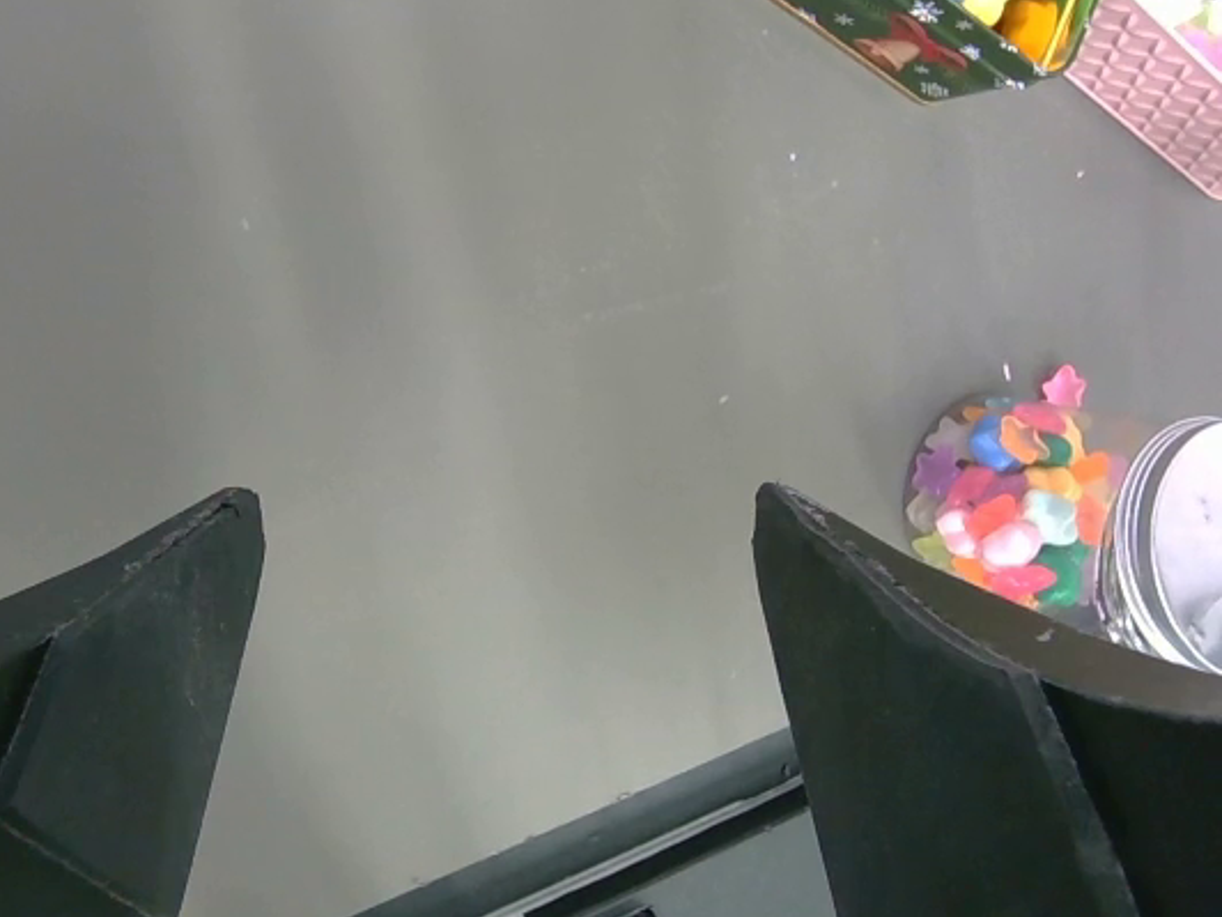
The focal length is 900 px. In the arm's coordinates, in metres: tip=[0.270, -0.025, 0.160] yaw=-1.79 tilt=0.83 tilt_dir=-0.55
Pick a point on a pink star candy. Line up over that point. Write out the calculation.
Pink star candy: pixel (1066, 387)
Spot straight below the gripper: (354, 414)
Gap right in the picture: about 0.317 m
Gap up in the picture: about 0.000 m
Picture right, in the arm's axes = (cos(yaw), sin(yaw)) = (cos(-1.79), sin(-1.79)) = (-0.217, -0.976)
Picture up, in the arm's axes = (-sin(yaw), cos(yaw)) = (0.976, -0.217)
Move = gap right * picture right + gap up * picture up = 0.317 * (-0.217, -0.976) + 0.000 * (0.976, -0.217) = (-0.069, -0.309) m
New position = tip + move = (0.270, -0.025) + (-0.069, -0.309) = (0.201, -0.334) m
Length of the move = sqrt((-0.069)^2 + (-0.309)^2) = 0.317 m
Lined up before the move (within 0.02 m)? 0.317 >= 0.02, so no
